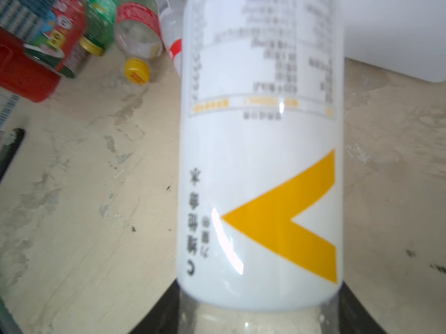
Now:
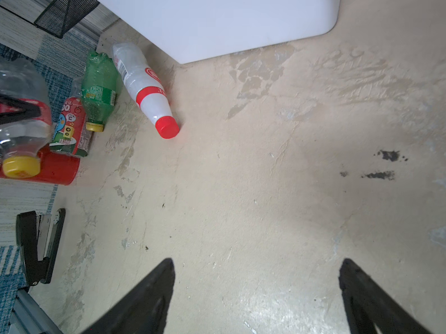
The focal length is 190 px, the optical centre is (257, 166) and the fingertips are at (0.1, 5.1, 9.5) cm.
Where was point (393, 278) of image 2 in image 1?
out of view
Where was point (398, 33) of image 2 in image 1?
out of view
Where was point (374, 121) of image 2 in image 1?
out of view
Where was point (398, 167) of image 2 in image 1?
out of view
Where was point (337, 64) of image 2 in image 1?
[437, 126]
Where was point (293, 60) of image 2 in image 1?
[384, 94]
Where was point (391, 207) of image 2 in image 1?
out of view
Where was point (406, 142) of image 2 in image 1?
out of view
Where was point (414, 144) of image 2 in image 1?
out of view
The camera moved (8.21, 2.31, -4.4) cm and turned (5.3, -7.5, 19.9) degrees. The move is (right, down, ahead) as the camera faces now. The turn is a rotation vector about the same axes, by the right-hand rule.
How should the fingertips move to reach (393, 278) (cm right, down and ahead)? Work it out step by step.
Same point in image 1: out of view, so can't triangulate
Estimated depth ~ 14.5 cm
Right of the camera ~ 10.5 cm
Down from the camera ~ 8.0 cm
Offset = (right, down, depth) - fingertips = (10.5, 8.0, 14.5) - (0.1, 5.1, 9.5) = (10.4, 2.9, 5.0) cm
Between the fingers? no
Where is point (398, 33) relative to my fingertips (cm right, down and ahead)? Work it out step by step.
Same point in image 1: out of view, so can't triangulate
Estimated depth ~ 17.8 cm
Right of the camera ~ 13.3 cm
Down from the camera ~ -11.7 cm
Offset = (right, down, depth) - fingertips = (13.3, -11.7, 17.8) - (0.1, 5.1, 9.5) = (13.2, -16.8, 8.3) cm
Between the fingers? no
